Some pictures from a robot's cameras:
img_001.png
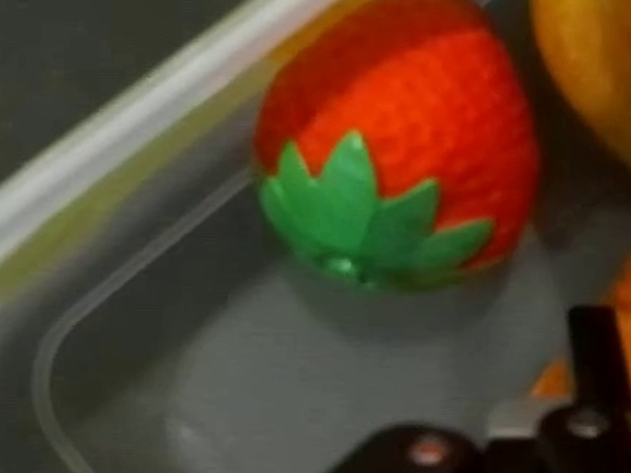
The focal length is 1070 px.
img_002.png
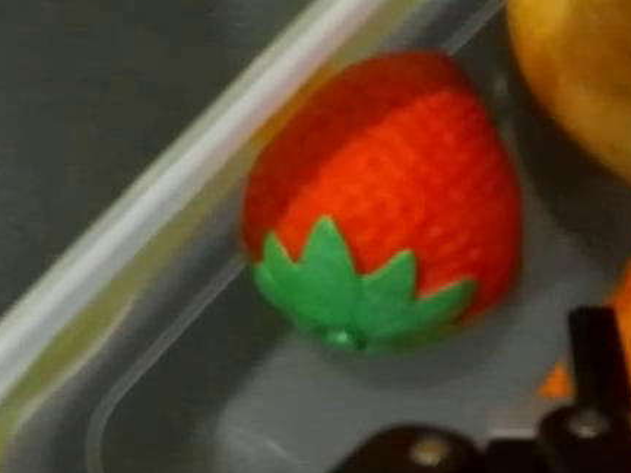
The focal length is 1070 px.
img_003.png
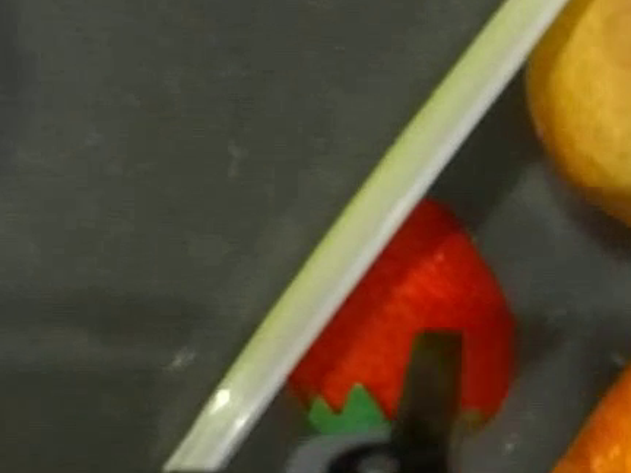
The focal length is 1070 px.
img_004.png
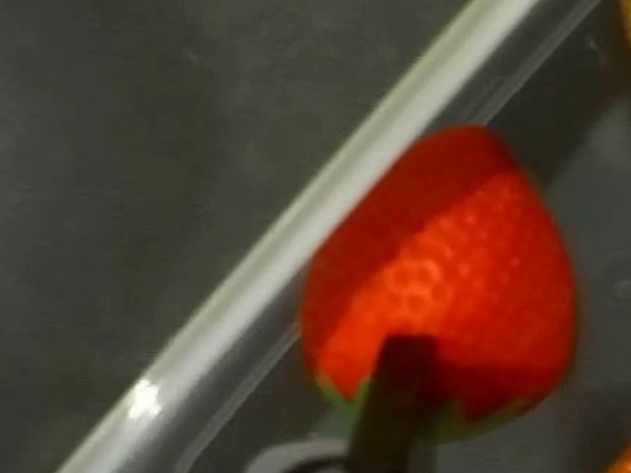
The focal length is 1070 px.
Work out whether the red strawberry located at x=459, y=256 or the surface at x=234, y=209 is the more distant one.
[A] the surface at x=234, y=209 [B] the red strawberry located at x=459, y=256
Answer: A
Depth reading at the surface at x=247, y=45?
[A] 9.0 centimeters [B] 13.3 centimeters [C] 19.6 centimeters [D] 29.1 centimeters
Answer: C
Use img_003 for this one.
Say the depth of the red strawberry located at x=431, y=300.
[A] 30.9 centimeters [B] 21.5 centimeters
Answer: B
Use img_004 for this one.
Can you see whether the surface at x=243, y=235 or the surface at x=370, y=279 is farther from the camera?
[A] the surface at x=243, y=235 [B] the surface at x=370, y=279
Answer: A
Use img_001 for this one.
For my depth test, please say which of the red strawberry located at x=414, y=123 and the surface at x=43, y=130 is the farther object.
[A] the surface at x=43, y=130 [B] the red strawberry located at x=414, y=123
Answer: A
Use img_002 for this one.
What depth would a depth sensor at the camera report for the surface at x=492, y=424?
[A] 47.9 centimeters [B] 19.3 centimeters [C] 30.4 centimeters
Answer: B
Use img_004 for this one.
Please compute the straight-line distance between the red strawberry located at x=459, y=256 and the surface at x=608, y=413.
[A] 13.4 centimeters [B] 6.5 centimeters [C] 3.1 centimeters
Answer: B
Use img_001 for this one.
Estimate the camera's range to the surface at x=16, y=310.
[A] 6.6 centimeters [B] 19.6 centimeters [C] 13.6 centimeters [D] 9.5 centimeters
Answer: B
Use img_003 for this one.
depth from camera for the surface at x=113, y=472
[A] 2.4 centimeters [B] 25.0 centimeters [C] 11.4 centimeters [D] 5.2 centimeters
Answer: B
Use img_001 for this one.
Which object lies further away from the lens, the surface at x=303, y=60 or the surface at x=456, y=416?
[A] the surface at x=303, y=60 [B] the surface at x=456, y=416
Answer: B
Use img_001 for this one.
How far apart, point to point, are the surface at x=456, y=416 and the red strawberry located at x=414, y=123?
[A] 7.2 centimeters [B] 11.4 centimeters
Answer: A
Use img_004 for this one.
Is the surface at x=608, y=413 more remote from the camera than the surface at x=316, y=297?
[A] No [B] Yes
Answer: B
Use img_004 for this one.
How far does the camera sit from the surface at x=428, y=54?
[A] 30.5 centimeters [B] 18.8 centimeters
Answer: B
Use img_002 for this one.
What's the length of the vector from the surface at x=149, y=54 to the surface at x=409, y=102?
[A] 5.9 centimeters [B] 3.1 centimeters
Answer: A
